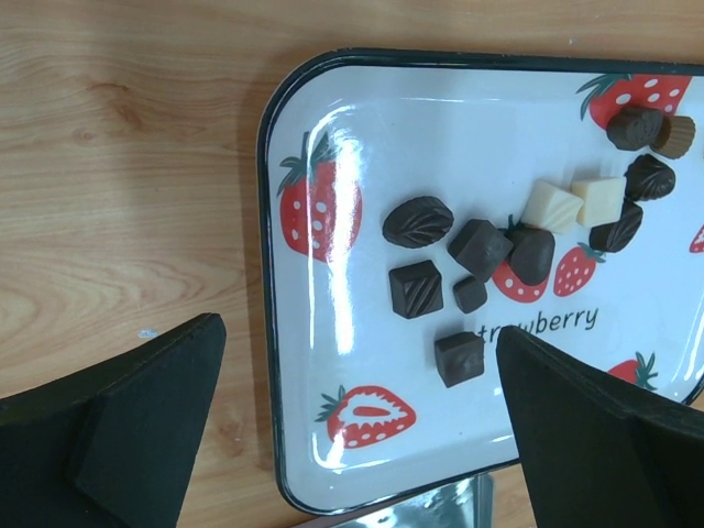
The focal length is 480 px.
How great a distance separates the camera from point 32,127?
7.39 inches

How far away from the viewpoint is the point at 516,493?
14.84 inches

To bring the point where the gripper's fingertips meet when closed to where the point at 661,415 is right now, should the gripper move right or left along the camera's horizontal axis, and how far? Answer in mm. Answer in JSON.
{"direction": "right", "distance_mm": 49}

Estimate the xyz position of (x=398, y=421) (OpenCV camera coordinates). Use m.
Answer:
(0.030, 0.101, 0.302)

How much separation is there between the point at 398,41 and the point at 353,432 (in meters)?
0.22

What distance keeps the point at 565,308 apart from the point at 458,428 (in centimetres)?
10.9

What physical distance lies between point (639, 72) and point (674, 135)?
0.156 feet

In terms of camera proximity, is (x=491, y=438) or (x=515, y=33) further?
(x=491, y=438)

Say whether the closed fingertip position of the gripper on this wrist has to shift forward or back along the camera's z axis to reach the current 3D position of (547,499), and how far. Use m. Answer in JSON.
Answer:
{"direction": "back", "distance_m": 0.044}

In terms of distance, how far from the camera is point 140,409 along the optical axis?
9.4 centimetres

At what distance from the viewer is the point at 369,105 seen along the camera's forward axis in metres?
0.22

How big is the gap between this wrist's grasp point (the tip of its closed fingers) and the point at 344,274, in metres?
0.10

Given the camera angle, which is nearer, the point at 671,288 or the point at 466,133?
the point at 466,133

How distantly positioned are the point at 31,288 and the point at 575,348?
1.076ft

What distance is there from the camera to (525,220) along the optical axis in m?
0.27

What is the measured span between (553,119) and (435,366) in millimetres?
159

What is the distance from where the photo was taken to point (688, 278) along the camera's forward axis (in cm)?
34.4

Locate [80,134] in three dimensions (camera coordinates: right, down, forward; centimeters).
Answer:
(-11.0, -5.2, 19.4)

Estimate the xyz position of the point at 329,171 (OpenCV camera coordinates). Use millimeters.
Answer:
(-11, -44, 227)

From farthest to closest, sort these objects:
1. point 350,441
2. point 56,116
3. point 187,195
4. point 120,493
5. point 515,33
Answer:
point 350,441, point 515,33, point 187,195, point 56,116, point 120,493

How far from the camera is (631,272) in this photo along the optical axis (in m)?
0.32

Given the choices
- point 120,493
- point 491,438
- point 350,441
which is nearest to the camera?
point 120,493

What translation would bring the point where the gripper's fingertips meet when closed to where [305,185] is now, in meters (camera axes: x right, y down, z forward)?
(-0.024, -0.057, 0.076)

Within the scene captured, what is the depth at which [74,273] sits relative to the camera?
8.34 inches

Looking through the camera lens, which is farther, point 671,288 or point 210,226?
point 671,288

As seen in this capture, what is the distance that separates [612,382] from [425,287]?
16.1 cm

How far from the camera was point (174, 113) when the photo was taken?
0.20 meters
